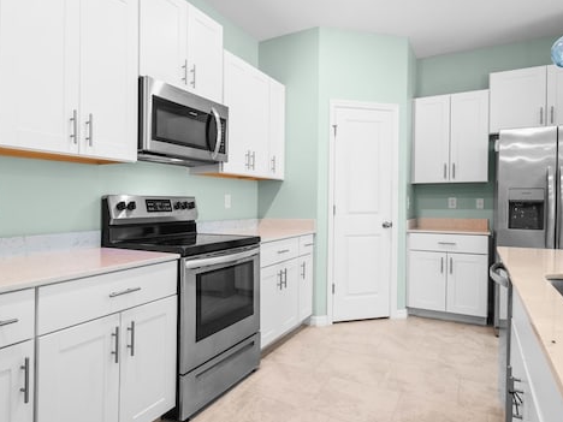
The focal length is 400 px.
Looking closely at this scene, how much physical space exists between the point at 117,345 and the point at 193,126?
139 cm

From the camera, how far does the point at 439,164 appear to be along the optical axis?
13.7ft

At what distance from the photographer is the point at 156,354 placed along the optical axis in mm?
1872

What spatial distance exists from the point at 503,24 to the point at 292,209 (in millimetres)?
2585

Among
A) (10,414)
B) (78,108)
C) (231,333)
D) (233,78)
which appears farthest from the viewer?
(233,78)

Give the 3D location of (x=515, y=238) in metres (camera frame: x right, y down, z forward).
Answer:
(1.97, 0.23, 3.45)

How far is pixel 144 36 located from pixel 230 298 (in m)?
1.59

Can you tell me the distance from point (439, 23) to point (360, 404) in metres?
3.33

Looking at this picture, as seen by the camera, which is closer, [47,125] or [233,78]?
[47,125]

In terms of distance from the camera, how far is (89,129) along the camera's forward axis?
1879 millimetres

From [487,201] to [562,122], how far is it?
0.99m

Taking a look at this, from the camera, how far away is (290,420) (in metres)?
2.11

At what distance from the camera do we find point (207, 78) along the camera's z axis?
2699 mm

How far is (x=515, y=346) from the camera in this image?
1.41 m

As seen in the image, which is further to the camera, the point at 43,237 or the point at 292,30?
the point at 292,30

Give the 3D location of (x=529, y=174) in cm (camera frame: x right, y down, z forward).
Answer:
(207, -30, 342)

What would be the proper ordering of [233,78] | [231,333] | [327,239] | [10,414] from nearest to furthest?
[10,414]
[231,333]
[233,78]
[327,239]

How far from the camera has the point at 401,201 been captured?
395cm

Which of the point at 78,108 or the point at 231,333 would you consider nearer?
the point at 78,108

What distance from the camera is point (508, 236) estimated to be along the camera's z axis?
3476 mm

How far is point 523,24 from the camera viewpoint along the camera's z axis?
3.74 metres

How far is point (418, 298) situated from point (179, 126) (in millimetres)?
2928

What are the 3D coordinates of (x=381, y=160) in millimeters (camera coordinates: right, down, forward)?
(972, -494, 3909)
